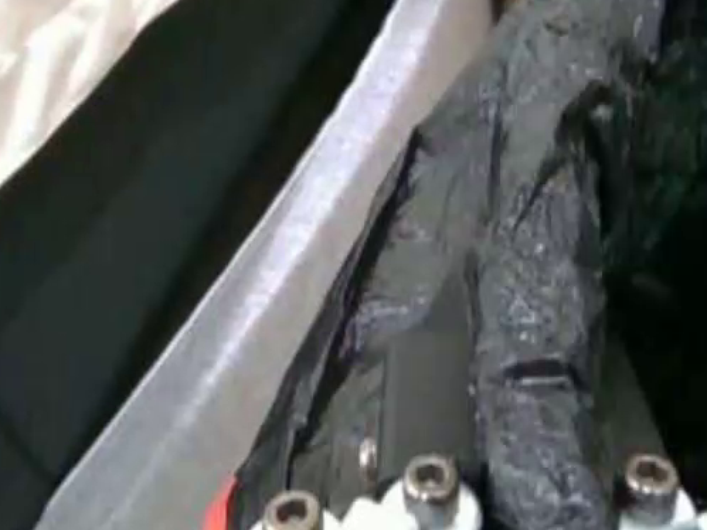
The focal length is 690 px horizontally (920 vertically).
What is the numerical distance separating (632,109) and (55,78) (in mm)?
303

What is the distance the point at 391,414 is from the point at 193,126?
398 mm

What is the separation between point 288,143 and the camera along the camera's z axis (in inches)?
22.16

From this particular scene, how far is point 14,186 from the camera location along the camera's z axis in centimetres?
36.7

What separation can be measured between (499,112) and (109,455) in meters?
0.350

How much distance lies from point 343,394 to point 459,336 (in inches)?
0.81

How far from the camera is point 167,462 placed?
16.36 inches

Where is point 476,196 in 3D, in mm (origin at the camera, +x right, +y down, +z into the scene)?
(22, -9, 120)

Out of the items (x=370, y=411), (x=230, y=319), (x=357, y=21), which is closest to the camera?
(x=370, y=411)

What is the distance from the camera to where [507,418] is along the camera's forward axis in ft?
0.303

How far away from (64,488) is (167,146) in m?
0.166

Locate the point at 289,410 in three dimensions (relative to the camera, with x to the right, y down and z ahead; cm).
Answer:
(-1.1, 1.9, 11.9)

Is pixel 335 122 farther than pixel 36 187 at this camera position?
Yes

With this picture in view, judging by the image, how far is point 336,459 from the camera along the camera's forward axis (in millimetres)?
106

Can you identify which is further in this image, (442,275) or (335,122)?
(335,122)

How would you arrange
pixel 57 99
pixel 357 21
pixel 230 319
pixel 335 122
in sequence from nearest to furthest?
pixel 57 99, pixel 230 319, pixel 335 122, pixel 357 21

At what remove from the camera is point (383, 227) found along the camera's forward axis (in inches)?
5.05

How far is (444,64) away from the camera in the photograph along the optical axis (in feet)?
2.250

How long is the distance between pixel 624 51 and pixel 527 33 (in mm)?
18

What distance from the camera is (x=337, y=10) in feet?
2.024

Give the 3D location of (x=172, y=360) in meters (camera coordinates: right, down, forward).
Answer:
(-0.113, 0.046, 0.448)

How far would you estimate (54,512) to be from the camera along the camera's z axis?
1.290 feet

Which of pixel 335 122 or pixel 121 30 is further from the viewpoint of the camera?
pixel 335 122
